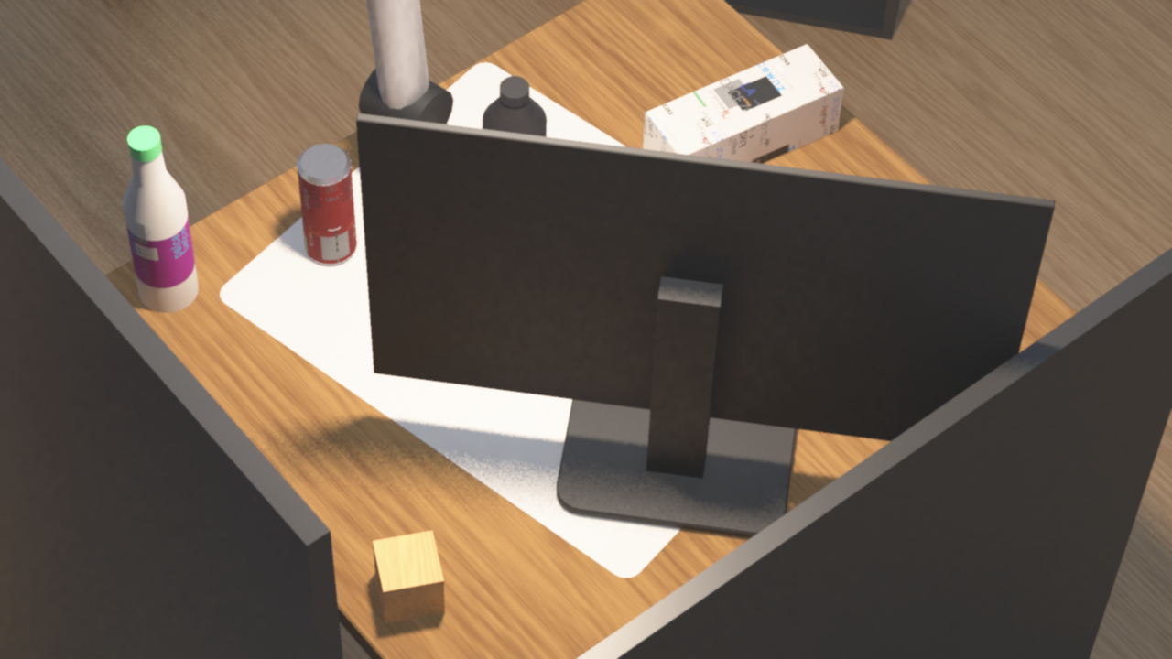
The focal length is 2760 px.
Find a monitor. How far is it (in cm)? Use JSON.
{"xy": [685, 304], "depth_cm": 242.4}
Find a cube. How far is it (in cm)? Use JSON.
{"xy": [408, 577], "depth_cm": 250.9}
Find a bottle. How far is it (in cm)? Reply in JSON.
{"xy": [158, 228], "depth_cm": 264.9}
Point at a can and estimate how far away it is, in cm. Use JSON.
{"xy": [327, 203], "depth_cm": 271.2}
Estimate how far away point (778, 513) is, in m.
2.61
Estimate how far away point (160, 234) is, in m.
2.66
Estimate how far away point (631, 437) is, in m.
2.66
